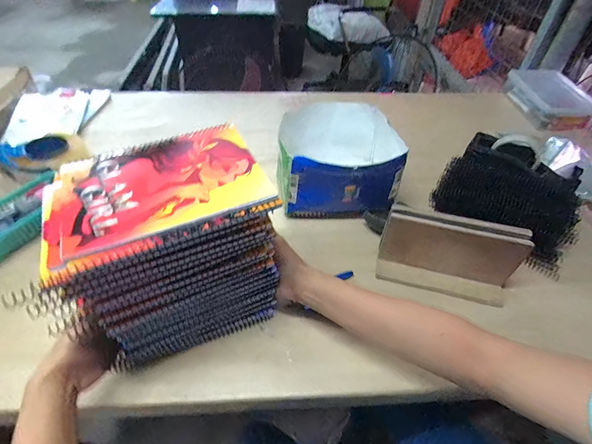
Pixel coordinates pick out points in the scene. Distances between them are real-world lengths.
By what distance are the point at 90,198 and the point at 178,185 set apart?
0.083 meters

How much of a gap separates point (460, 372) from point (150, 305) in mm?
338

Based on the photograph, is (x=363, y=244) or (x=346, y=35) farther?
(x=346, y=35)

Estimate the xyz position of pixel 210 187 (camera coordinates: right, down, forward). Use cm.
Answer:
(-8.9, -3.6, 33.5)

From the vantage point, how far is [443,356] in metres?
0.354

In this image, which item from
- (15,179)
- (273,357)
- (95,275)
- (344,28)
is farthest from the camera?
(344,28)

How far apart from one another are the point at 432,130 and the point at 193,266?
1002 mm

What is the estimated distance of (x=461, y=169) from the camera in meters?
0.664

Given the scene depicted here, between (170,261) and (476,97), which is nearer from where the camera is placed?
(170,261)

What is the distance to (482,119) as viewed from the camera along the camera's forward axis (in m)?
1.022

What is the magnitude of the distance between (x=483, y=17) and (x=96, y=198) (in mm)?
1754

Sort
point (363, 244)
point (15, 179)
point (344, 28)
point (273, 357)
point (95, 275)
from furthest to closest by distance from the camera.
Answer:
point (344, 28)
point (15, 179)
point (363, 244)
point (273, 357)
point (95, 275)

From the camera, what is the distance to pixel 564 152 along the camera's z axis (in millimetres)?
861

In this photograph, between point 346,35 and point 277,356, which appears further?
point 346,35

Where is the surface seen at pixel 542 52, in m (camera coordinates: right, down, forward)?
(0.756, -0.518, 0.989)

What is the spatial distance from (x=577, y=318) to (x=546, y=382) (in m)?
0.339

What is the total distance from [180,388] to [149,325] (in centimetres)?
11.8

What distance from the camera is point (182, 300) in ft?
1.210

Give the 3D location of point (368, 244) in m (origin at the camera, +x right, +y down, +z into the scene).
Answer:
(0.131, 0.041, 0.587)

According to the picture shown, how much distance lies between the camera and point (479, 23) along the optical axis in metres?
1.465

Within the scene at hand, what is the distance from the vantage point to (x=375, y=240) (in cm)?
58.8

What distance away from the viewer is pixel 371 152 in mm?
737

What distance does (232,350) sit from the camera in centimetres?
45.9
